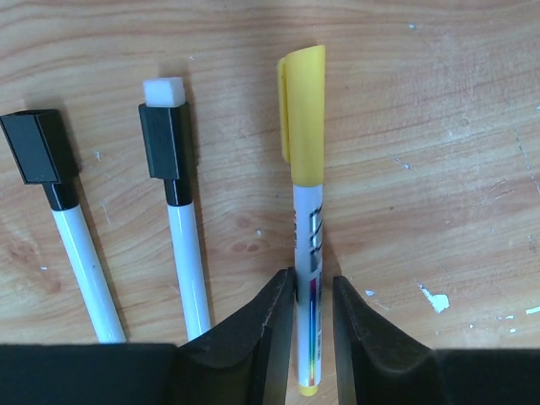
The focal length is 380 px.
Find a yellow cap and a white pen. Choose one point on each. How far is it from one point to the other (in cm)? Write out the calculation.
Yellow cap: at (301, 71), depth ≈ 10.8 cm
White pen: at (34, 133), depth ≈ 11.6 cm
Difference across the image ≈ 8.5 cm
Depth difference = 11.6 - 10.8 = 0.8 cm
Straight-line distance = √(difference across the image² + depth difference²) = √(8.5² + 0.8²) = 8.5 cm
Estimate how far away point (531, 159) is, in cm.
12.7
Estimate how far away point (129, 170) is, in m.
0.134
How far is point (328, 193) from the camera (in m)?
0.135
